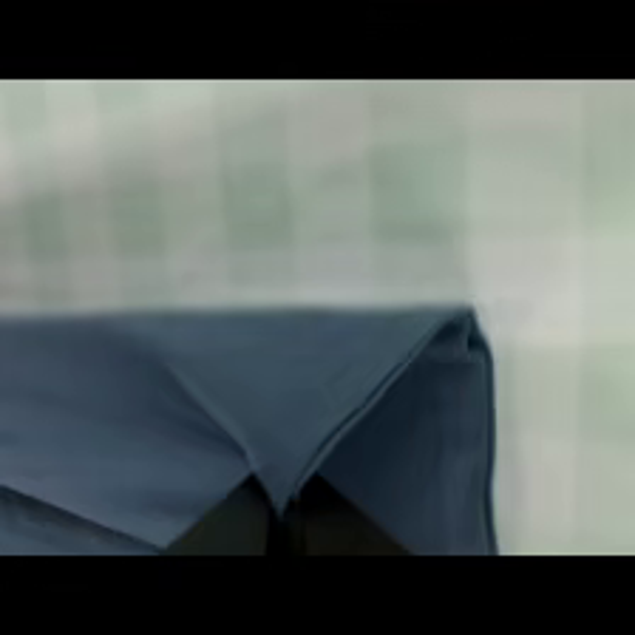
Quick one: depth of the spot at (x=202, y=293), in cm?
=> 33.4 cm
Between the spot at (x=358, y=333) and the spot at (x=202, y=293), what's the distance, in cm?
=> 9.2 cm
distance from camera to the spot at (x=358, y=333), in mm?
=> 283 mm
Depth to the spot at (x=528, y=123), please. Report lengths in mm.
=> 228 mm
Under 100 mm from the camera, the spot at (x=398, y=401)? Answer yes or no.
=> No
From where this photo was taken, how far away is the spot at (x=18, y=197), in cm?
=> 39.8 cm
